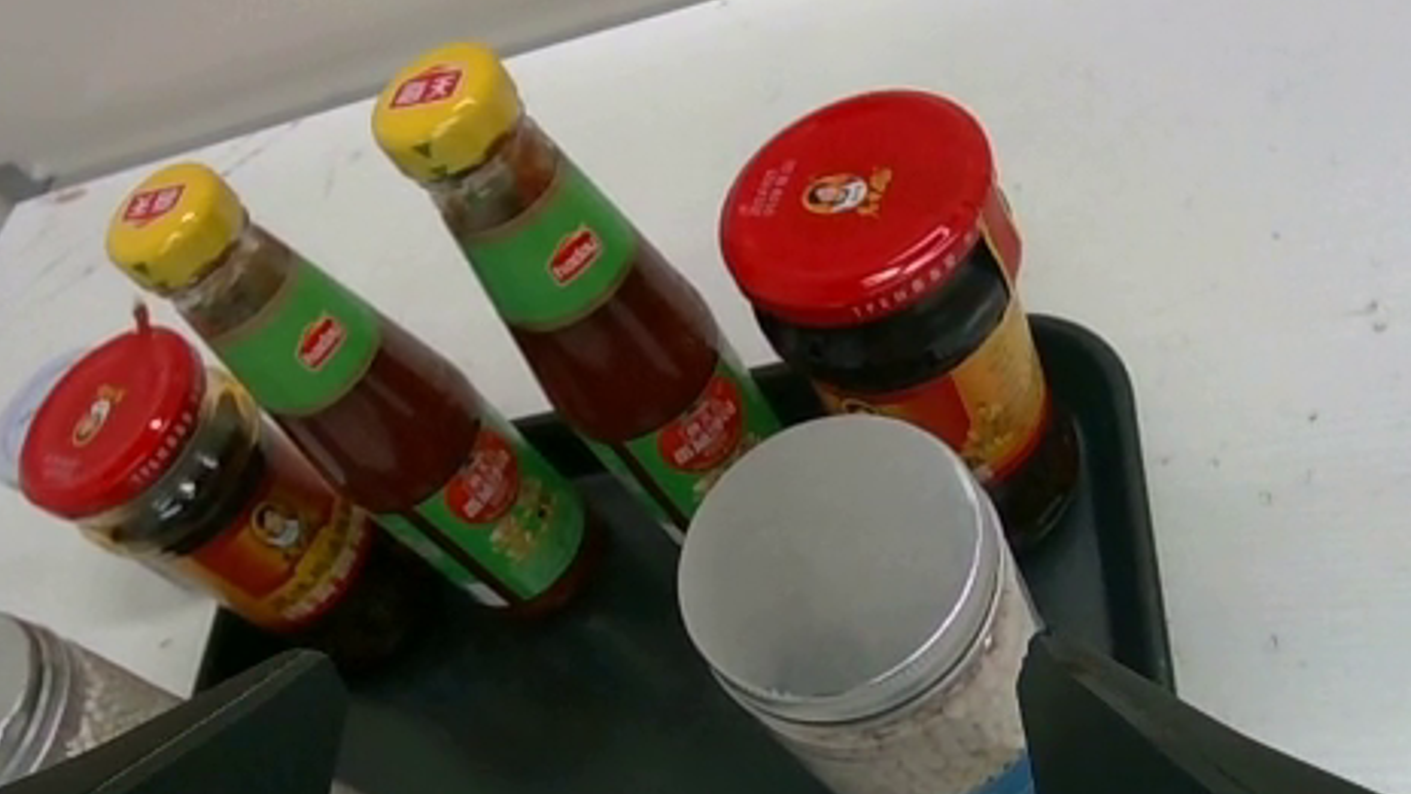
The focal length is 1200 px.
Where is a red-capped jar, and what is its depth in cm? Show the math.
Pixel: (871, 244)
Endpoints: (790, 367), (1013, 293)
Apparent size = √((1013 - 790)² + (367 - 293)²) = 235 px
Physical size ≈ 5.5 cm
Depth = focal length × physical size / apparent size = 1200 × 5.5 / 235 = 28.1 cm
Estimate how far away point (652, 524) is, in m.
0.426
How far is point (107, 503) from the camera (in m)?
0.343
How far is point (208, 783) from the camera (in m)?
0.111
